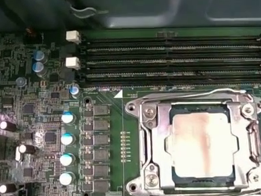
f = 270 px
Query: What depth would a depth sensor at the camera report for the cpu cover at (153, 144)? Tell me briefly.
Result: Close to 183 mm.
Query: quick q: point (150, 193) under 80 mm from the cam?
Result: no
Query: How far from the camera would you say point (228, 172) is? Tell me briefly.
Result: Estimated at 176 mm.
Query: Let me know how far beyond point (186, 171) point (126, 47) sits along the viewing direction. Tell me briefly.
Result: Approximately 27 mm.
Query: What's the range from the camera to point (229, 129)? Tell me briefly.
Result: Close to 184 mm.
